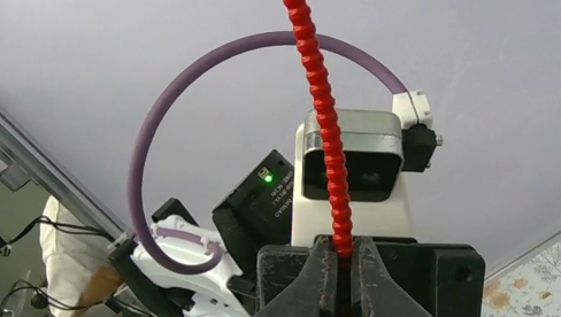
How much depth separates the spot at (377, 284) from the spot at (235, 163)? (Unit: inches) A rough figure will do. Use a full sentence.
The spot at (235, 163) is farther from the camera than the spot at (377, 284) by 26 inches.
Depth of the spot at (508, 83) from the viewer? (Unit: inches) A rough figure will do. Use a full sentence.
Measured from the camera, the spot at (508, 83) is 27 inches away.
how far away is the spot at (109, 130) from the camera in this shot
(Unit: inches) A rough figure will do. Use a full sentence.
From the lens, the spot at (109, 130) is about 30 inches away.
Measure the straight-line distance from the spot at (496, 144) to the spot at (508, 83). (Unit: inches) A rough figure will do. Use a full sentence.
distance from the spot at (496, 144) to the spot at (508, 83) is roughly 4 inches
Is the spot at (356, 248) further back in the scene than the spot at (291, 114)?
no
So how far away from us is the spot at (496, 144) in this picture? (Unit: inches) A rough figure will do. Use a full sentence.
From the lens, the spot at (496, 144) is about 28 inches away.
